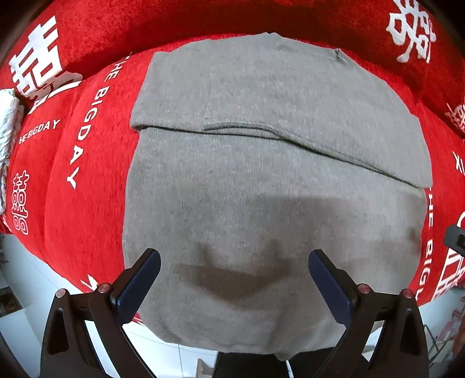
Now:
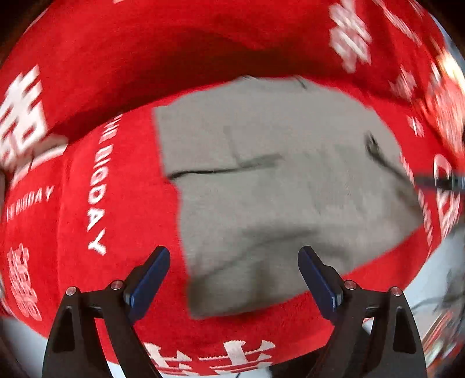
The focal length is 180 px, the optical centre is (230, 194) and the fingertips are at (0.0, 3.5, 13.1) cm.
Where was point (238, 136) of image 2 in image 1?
[218, 97]
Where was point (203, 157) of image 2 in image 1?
[169, 112]
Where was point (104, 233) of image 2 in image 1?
[78, 170]
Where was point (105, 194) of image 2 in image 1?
[88, 134]
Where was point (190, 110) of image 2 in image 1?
[183, 61]
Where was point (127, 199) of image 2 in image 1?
[101, 142]
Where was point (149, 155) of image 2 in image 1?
[132, 102]
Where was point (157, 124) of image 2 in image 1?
[147, 71]
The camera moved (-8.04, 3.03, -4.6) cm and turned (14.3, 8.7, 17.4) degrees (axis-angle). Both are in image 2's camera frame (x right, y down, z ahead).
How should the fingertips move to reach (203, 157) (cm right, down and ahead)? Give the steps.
In image 1: (169, 112)
Lens distortion: too large to triangulate
Depth: about 23.1 cm
Right of the camera: about -3.6 cm
Down from the camera: about -4.9 cm
Offset = (right, down, depth) - fingertips = (-3.6, -4.9, 23.1) - (0.0, 3.5, 13.1) = (-3.6, -8.4, 10.0) cm
Between the fingers? no
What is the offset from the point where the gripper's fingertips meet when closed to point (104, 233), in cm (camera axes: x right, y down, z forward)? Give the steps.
In image 1: (78, 170)
Lens distortion: too large to triangulate
Depth: about 21.1 cm
Right of the camera: about -18.4 cm
Down from the camera: about 5.6 cm
Offset = (right, down, depth) - fingertips = (-18.4, 5.6, 21.1) - (0.0, 3.5, 13.1) = (-18.4, 2.1, 8.0) cm
Between the fingers? no
